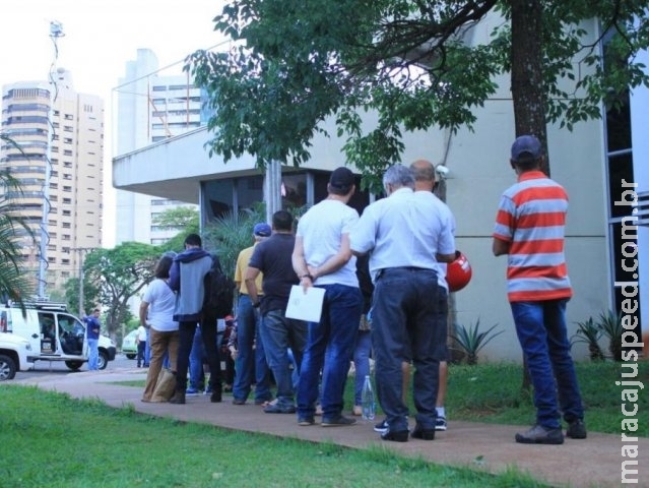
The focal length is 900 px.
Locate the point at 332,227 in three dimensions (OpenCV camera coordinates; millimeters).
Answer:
(59, -122, 6539)

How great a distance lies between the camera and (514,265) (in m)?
5.38

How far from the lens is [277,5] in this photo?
8.55 meters

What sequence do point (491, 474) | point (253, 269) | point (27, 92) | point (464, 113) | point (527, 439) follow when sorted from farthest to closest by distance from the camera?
point (27, 92)
point (464, 113)
point (253, 269)
point (527, 439)
point (491, 474)

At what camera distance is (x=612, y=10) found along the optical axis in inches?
410

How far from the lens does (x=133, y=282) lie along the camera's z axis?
65.6 metres

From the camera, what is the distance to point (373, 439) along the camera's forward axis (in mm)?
5586

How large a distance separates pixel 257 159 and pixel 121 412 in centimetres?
288

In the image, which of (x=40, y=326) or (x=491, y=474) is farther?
(x=40, y=326)

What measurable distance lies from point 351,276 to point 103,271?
61.9 m

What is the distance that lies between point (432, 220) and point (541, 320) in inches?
36.5

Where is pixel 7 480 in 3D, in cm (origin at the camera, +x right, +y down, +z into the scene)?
(-170, 127, 484)

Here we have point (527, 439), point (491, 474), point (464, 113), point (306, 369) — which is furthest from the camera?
point (464, 113)

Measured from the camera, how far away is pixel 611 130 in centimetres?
1686

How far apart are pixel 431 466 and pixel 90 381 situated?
37.0 ft

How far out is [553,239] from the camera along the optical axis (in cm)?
532

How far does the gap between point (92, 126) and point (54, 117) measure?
26.1 metres

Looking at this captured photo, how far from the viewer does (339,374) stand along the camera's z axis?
6332mm

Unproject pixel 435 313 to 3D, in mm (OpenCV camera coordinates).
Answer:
(694, 436, 5648)

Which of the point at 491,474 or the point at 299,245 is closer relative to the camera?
the point at 491,474

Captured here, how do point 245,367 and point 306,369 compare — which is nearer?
point 306,369

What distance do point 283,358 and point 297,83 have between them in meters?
2.81

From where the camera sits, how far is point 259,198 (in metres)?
22.8
